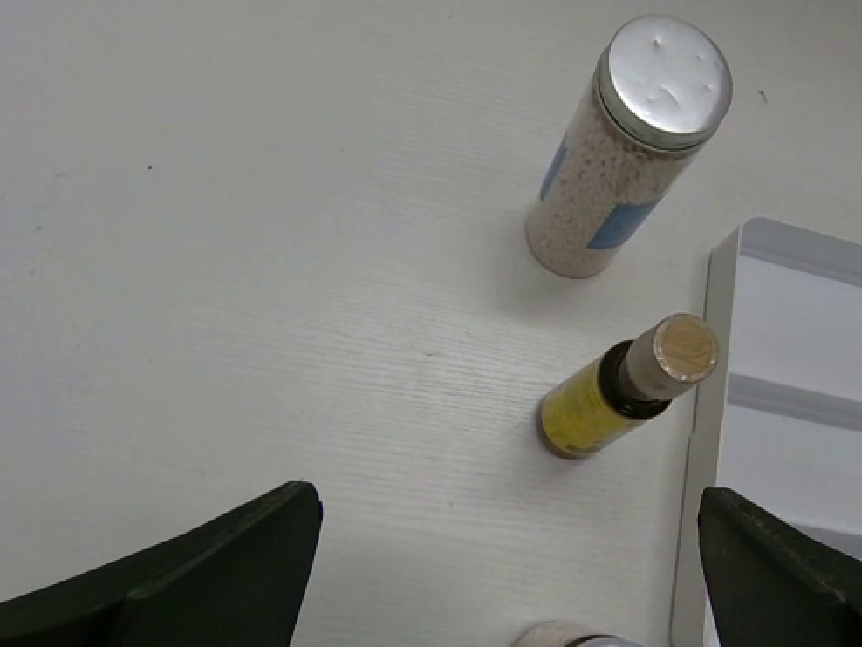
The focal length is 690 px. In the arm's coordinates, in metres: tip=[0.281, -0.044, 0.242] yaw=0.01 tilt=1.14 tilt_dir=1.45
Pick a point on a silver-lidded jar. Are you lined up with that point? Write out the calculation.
Silver-lidded jar: at (656, 102)
Where the gripper would land if it went straight down: (410, 551)
Gap right in the image ≈ 0.079 m
Gap up in the image ≈ 0.175 m
Image right, in the arm's axes = (cos(yaw), sin(yaw)) = (cos(0.01), sin(0.01)) = (1.000, 0.010)
Image up, in the arm's axes = (-sin(yaw), cos(yaw)) = (-0.010, 1.000)
Move = gap right × image right + gap up × image up = 0.079 × (1.000, 0.010) + 0.175 × (-0.010, 1.000) = (0.077, 0.176) m
Goal = tip + move = (0.281, -0.044) + (0.077, 0.176) = (0.358, 0.132) m
Length of the move = √(0.077² + 0.176²) = 0.192 m
Lined up (within 0.02 m)? 0.192 ≥ 0.02, so no
